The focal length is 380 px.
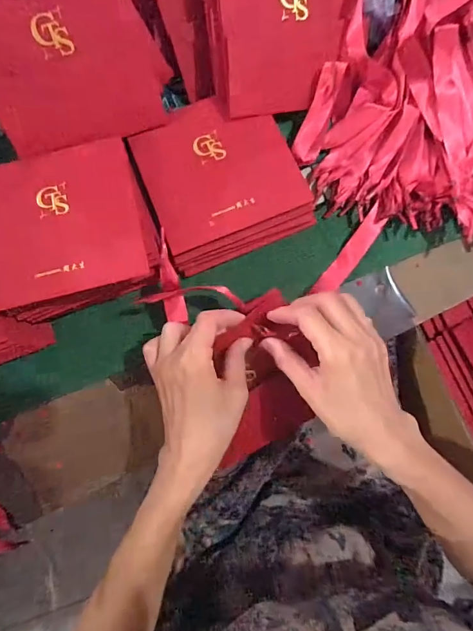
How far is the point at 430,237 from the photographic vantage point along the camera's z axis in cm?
38.5

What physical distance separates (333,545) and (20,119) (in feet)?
1.73

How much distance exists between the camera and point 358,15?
334 mm

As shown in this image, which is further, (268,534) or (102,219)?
(268,534)

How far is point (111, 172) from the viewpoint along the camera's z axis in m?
0.33

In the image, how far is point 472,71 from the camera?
1.159 feet

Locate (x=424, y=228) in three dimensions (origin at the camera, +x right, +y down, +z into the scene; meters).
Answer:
(0.179, -0.086, 0.376)

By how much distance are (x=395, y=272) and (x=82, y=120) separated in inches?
13.14

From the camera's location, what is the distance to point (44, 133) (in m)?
0.32

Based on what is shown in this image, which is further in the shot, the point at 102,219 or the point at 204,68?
the point at 204,68

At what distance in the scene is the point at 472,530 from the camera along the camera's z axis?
0.33 metres

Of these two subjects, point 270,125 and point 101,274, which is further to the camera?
point 270,125

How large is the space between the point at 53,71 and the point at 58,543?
3.158ft

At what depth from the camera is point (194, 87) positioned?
0.37 metres

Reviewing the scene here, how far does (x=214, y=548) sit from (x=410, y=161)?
0.46 m

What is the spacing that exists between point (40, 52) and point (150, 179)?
0.13 m

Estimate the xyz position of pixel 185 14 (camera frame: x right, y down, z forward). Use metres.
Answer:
(-0.050, -0.288, 0.347)

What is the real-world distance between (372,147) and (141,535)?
0.41m

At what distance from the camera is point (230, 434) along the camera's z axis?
0.983 ft

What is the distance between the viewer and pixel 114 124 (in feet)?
1.10

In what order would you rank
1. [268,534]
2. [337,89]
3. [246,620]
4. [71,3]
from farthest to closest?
[268,534] → [337,89] → [246,620] → [71,3]

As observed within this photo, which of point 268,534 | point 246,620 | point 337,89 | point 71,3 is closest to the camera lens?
point 71,3

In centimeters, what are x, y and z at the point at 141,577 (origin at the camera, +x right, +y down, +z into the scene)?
(-8.0, 21.4, 31.3)
